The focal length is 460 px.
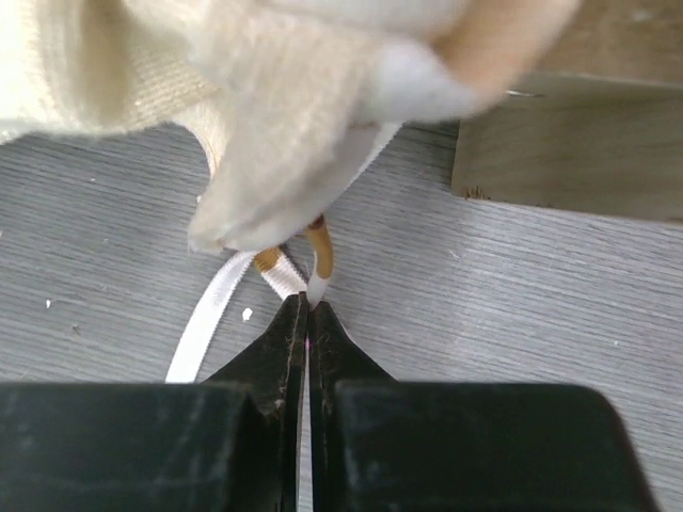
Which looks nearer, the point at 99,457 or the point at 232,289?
the point at 99,457

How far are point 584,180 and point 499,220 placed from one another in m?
0.101

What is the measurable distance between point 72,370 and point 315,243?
0.114 m

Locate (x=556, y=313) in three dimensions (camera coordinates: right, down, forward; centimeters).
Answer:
(8.1, 2.2, 17.8)

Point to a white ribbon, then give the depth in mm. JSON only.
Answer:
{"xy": [203, 331], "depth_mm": 178}

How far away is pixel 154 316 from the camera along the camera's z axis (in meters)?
0.178

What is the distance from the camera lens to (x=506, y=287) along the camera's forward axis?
0.579 feet

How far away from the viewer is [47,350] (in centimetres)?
18.0

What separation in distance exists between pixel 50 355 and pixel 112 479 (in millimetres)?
185

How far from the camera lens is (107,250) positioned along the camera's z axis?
17.4cm

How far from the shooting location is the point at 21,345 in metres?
0.180

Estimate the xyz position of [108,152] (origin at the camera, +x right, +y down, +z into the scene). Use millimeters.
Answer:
(-88, -39, 168)

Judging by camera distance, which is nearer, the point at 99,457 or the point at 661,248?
the point at 99,457

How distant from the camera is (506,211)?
172 millimetres

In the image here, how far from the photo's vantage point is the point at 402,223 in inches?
6.80

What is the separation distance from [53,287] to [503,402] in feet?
0.622

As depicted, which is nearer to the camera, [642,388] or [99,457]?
[99,457]

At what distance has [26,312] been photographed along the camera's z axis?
0.583 ft
